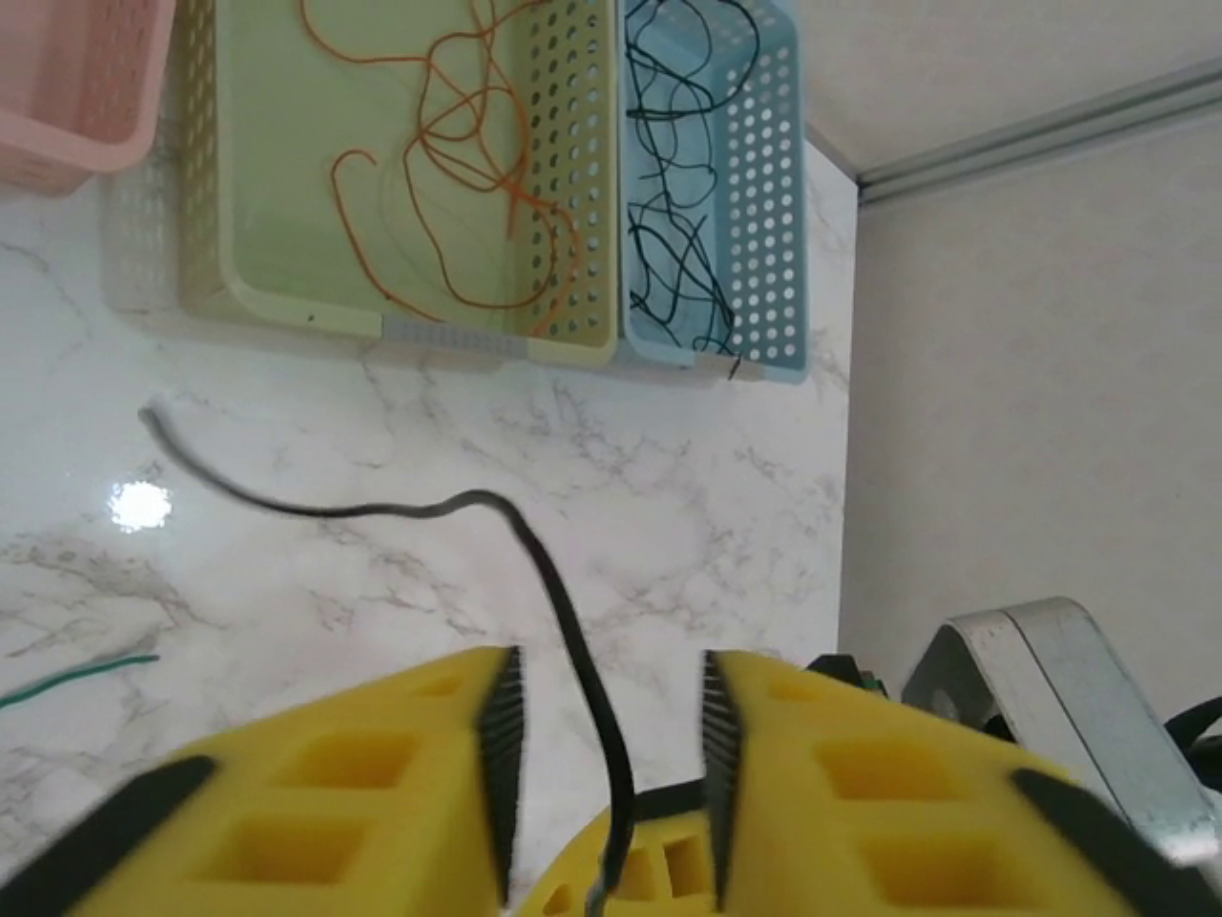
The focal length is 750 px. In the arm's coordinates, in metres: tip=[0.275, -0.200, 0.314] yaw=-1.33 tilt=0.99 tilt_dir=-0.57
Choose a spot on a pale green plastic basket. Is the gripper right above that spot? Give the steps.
Pale green plastic basket: pixel (273, 106)
Where the gripper would land: (74, 577)
Error right in the picture ≈ 0.062 m
Error up in the picture ≈ 0.228 m
Picture right, in the arm's axes = (cos(yaw), sin(yaw)) = (cos(-1.33), sin(-1.33)) = (0.238, -0.971)
Picture up, in the arm's axes = (-sin(yaw), cos(yaw)) = (0.971, 0.238)
Move = error right * picture right + error up * picture up = 0.062 * (0.238, -0.971) + 0.228 * (0.971, 0.238) = (0.236, -0.006) m
Goal = tip + move = (0.275, -0.200) + (0.236, -0.006) = (0.511, -0.206) m
Distance to move = sqrt(0.236^2 + (-0.006)^2) = 0.236 m
Lined up (within 0.02 m)? 0.236 >= 0.02, so no
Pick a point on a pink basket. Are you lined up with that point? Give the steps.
Pink basket: pixel (83, 62)
Where the gripper would land: (74, 577)
Error right in the picture ≈ -0.015 m
Error up in the picture ≈ 0.213 m
Picture right, in the arm's axes = (cos(yaw), sin(yaw)) = (cos(-1.33), sin(-1.33)) = (0.238, -0.971)
Picture up, in the arm's axes = (-sin(yaw), cos(yaw)) = (0.971, 0.238)
Move = error right * picture right + error up * picture up = -0.015 * (0.238, -0.971) + 0.213 * (0.971, 0.238) = (0.203, 0.065) m
Goal = tip + move = (0.275, -0.200) + (0.203, 0.065) = (0.478, -0.135) m
Distance to move = sqrt(0.203^2 + 0.065^2) = 0.213 m
Lined up (within 0.02 m)? 0.213 >= 0.02, so no
